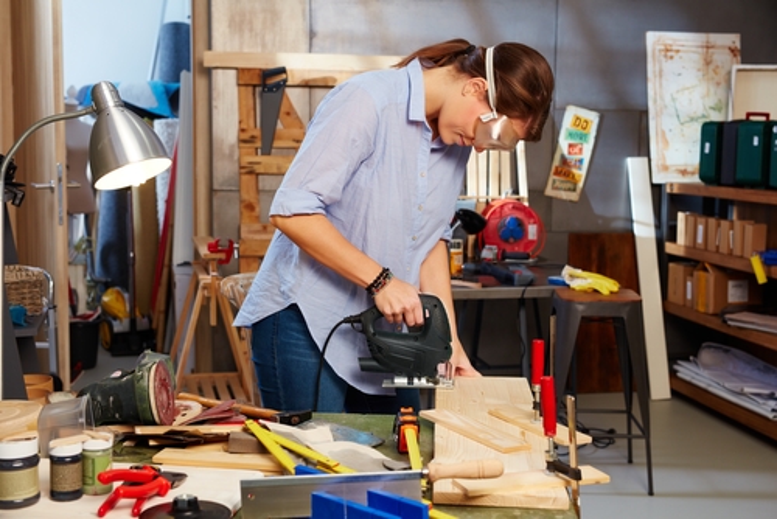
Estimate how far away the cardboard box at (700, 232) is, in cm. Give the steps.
Edges: (701, 215), (700, 248)
True span ≈ 18.5 cm
Span in the image = √((701 - 700)² + (248 - 215)²) = 33 px
Focal length ≈ 970 px
Distance from the camera = focal length · true span / span in the image = 970 · 18.5 / 33 = 543.8 cm
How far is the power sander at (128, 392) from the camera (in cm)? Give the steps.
Edges: (78, 392), (174, 391)
True span ≈ 18.5 cm
Span in the image = √((174 - 78)² + (392 - 391)²) = 96 px
Distance from the camera = focal length · true span / span in the image = 970 · 18.5 / 96 = 186.9 cm
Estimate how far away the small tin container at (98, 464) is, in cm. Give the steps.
Edges: (97, 438), (97, 495)
True span ≈ 9.2 cm
Span in the image = 495 - 438 = 57 px
Distance from the camera = focal length · true span / span in the image = 970 · 9.2 / 57 = 156.6 cm
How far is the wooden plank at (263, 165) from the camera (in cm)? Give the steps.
Edges: (239, 164), (290, 164)
True span ≈ 26.1 cm
Span in the image = 290 - 239 = 51 px
Distance from the camera = focal length · true span / span in the image = 970 · 26.1 / 51 = 496.4 cm
